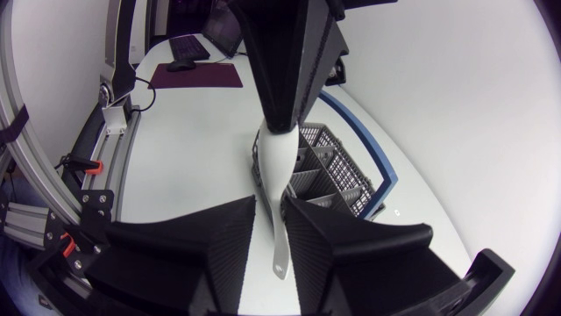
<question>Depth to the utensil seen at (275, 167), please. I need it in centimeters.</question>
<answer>9.2 cm</answer>
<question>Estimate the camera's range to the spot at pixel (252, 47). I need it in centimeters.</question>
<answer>8.9 cm</answer>
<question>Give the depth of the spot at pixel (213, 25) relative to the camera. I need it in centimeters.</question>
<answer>108.8 cm</answer>
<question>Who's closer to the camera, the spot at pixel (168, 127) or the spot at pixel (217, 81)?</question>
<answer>the spot at pixel (168, 127)</answer>
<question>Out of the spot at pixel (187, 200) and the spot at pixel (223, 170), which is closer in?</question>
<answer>the spot at pixel (187, 200)</answer>
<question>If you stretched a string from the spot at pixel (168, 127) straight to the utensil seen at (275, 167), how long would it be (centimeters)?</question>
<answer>45.9 cm</answer>
